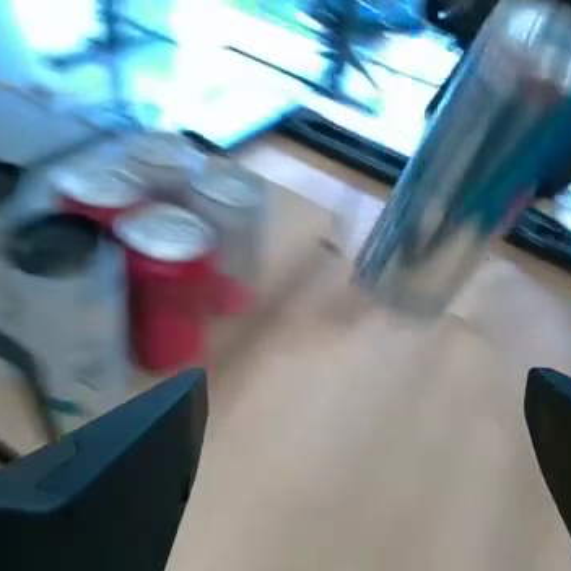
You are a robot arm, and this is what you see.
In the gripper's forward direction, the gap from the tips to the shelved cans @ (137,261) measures 22.1 centimetres.
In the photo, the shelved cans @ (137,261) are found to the left of the gripper.
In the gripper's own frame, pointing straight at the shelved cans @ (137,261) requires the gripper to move down.
